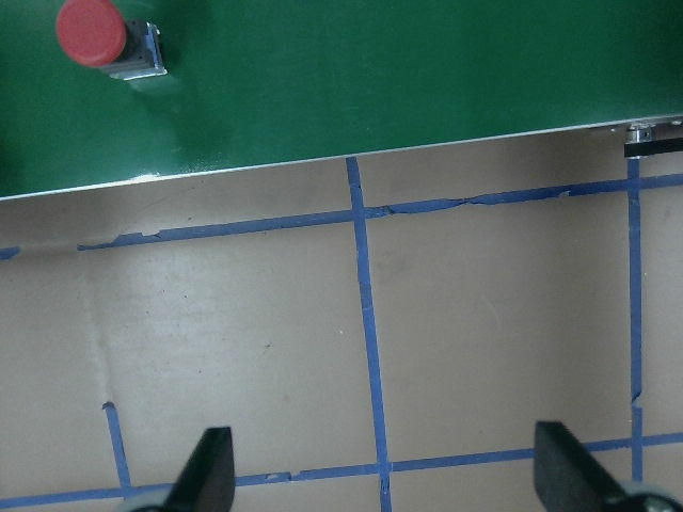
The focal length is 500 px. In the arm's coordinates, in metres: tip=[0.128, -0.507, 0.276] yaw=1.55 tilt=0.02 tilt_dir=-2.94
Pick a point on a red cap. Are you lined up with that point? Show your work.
Red cap: pixel (91, 26)
Going straight down, the gripper lands at: (361, 294)
Error right in the picture ~ -0.155 m
Error up in the picture ~ 0.183 m
Picture right, in the arm's axes = (cos(yaw), sin(yaw)) = (cos(1.55), sin(1.55)) = (0.021, 1.000)
Picture up, in the arm's axes = (-sin(yaw), cos(yaw)) = (-1.000, 0.021)
Move = error right * picture right + error up * picture up = -0.155 * (0.021, 1.000) + 0.183 * (-1.000, 0.021) = (-0.186, -0.151) m
Target = tip + move = (0.128, -0.507) + (-0.186, -0.151) = (-0.058, -0.658) m
Distance to move = sqrt((-0.186)**2 + (-0.151)**2) = 0.240 m
Lined up (within 0.02 m)? 0.240 >= 0.02, so no
